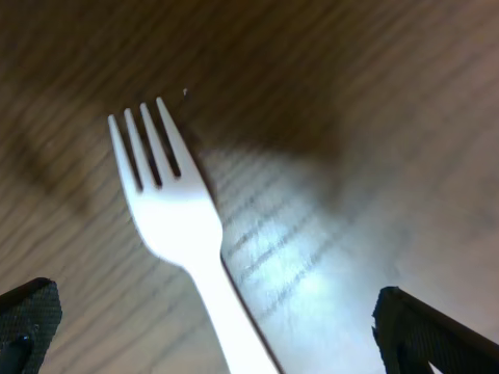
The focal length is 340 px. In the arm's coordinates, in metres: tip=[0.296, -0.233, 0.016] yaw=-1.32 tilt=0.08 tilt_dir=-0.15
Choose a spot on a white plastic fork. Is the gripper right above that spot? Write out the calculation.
White plastic fork: at (172, 207)
Where the gripper would land: (211, 263)
Gap right in the picture ≈ -0.012 m
Gap up in the picture ≈ 0.023 m
Picture right, in the arm's axes = (cos(yaw), sin(yaw)) = (cos(-1.32), sin(-1.32)) = (0.248, -0.969)
Picture up, in the arm's axes = (-sin(yaw), cos(yaw)) = (0.969, 0.248)
Move = gap right · picture right + gap up · picture up = -0.012 · (0.248, -0.969) + 0.023 · (0.969, 0.248) = (0.019, 0.017) m
New position = tip + move = (0.296, -0.233) + (0.019, 0.017) = (0.315, -0.216) m
Length of the move = √(0.019² + 0.017²) = 0.025 m
Lined up (within 0.02 m)? 0.025 ≥ 0.02, so no
